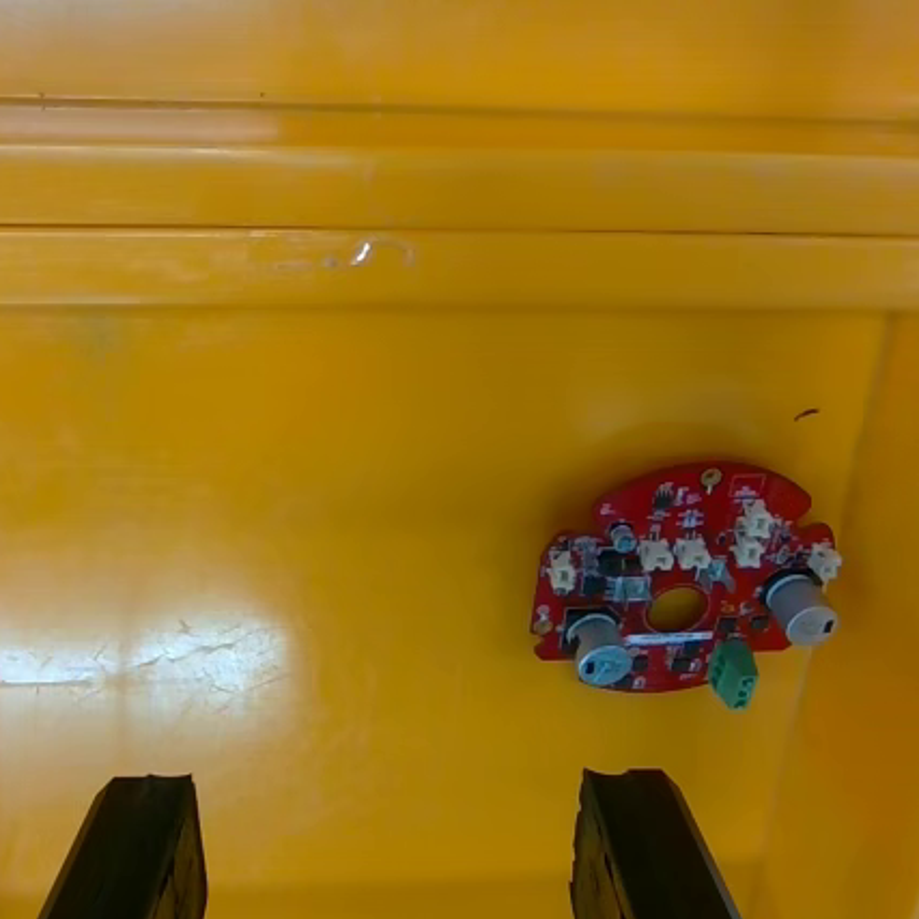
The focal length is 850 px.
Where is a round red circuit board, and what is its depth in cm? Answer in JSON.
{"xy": [726, 534], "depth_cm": 24.6}
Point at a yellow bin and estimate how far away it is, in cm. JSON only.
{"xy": [270, 229], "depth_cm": 15.7}
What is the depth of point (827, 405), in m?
0.249
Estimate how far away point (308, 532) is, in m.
0.250
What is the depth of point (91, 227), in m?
0.154
